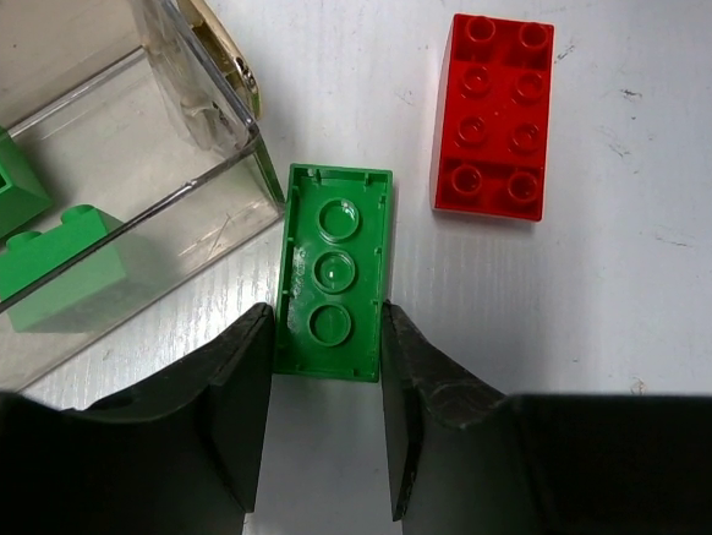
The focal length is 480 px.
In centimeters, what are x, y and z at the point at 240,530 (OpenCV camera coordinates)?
(-2.4, 5.5, 10.1)

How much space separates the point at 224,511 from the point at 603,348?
124mm

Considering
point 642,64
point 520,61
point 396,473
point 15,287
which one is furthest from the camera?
point 642,64

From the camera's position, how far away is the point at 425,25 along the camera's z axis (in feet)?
0.553

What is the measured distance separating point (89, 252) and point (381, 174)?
86 mm

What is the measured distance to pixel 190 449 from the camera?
6.8cm

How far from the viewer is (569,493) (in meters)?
0.032

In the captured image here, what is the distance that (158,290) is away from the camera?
14.6cm

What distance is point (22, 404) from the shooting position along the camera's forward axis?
0.125 ft

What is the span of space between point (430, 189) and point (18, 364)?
0.428 feet

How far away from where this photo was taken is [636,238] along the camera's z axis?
15.9cm

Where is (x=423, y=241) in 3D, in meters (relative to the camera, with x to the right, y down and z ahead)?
(0.022, -0.008, 0.157)

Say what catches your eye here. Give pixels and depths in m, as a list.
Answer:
- dark green oblong plastic brick (332, 269): 0.149 m
- red eight-stud plastic brick (493, 118): 0.144 m

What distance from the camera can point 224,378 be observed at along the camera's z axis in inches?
3.42

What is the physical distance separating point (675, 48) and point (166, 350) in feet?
0.663

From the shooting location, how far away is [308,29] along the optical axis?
168mm

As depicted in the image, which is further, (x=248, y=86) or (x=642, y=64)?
(x=642, y=64)

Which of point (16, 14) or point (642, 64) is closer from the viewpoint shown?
point (16, 14)
